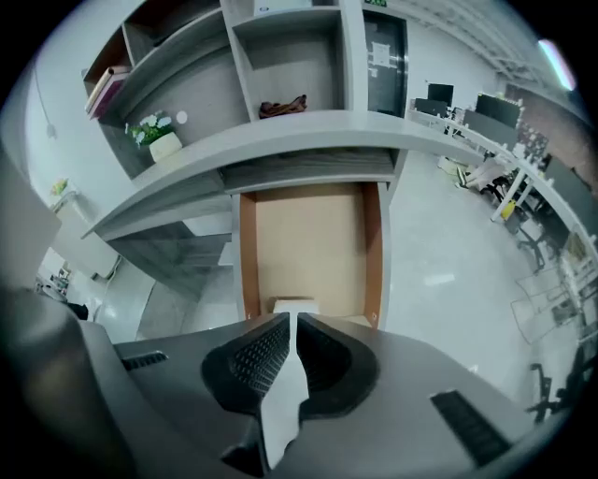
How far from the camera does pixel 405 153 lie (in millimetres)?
113

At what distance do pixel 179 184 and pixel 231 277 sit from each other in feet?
2.396

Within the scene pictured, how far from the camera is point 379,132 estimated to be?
0.071 m

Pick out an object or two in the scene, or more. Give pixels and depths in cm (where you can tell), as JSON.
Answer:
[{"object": "desk drawer", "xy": [308, 244], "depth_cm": 20.7}, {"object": "flower pot", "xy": [163, 140]}]

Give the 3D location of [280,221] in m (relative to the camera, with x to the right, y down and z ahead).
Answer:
(-0.028, -0.031, 0.211)

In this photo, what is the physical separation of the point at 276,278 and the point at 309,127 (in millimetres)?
194

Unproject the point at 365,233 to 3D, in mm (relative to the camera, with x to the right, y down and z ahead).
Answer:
(99, -12, 196)

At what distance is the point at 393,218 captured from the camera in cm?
60.5

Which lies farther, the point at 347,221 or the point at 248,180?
the point at 347,221

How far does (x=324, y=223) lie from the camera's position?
204 millimetres

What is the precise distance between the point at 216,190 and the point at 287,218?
0.348ft

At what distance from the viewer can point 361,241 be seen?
198mm

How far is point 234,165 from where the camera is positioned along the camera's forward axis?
5.88 inches

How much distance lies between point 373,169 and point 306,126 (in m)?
0.091

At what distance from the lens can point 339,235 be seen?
0.662 feet

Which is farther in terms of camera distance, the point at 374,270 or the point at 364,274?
the point at 364,274

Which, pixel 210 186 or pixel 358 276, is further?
pixel 358 276

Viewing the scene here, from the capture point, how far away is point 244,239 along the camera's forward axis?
6.90 inches
